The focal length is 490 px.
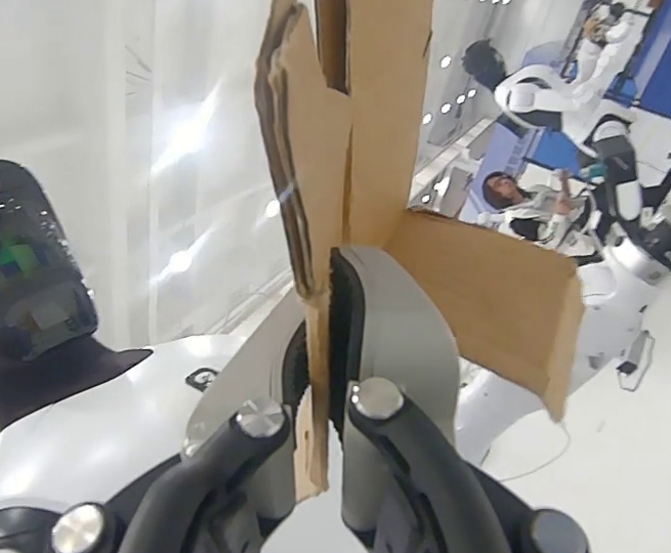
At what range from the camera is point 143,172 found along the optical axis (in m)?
4.965

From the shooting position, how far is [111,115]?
4449 mm

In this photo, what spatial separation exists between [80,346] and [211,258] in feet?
19.326

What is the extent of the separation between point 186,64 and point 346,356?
5.413m

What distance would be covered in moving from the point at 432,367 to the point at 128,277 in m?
5.632

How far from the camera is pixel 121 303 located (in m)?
5.331

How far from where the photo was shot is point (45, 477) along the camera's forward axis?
0.361 metres

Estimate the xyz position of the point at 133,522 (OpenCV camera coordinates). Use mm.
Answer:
(-28, 35, 68)

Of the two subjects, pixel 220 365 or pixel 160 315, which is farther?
pixel 160 315

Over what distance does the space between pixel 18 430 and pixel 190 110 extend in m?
5.194

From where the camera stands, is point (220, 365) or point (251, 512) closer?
point (251, 512)

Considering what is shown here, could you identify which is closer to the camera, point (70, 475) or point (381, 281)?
point (381, 281)

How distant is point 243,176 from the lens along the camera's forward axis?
6.154 metres

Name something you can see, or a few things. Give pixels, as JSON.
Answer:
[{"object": "carton", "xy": [392, 71]}]

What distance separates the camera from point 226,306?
6.839m

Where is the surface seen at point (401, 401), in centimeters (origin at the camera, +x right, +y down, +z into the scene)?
(1.2, 2.2, 8.5)

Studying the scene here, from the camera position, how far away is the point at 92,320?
51.4cm

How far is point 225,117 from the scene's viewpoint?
553.5cm
